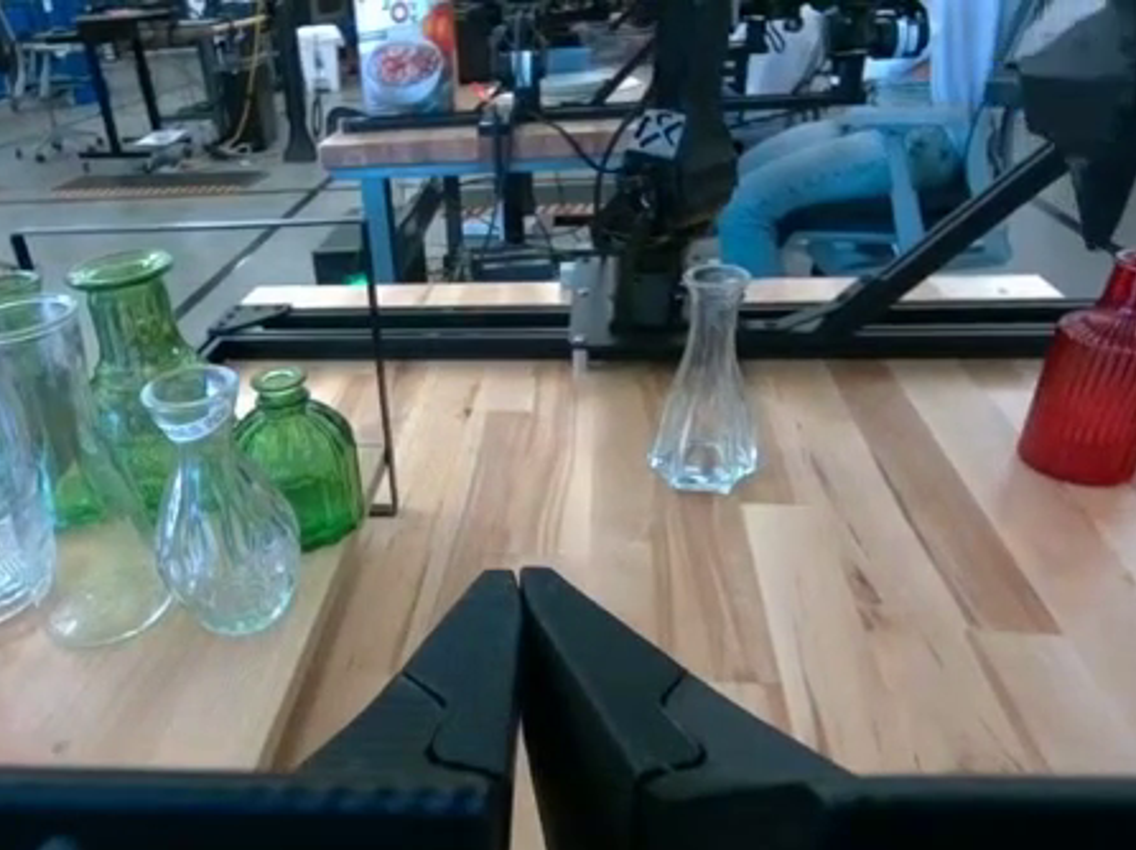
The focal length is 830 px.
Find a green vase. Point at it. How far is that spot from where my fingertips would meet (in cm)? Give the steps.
Where the fingertips would meet: at (525, 610), depth ≈ 11.0 cm
Green vase: at (294, 433), depth ≈ 40.2 cm
Forward = object depth − fingertip depth = 40.2 − 11.0 = 29.2 cm
Right of the fingertips ≈ -8.5 cm
Down from the fingertips ≈ -3.5 cm
Total distance = √(forward² + right² + down²) = √(29.2² + (-8.5)² + (-3.5)²) = 30.6 cm
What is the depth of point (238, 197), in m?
4.600
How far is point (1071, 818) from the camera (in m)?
0.036
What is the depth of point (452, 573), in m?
0.458
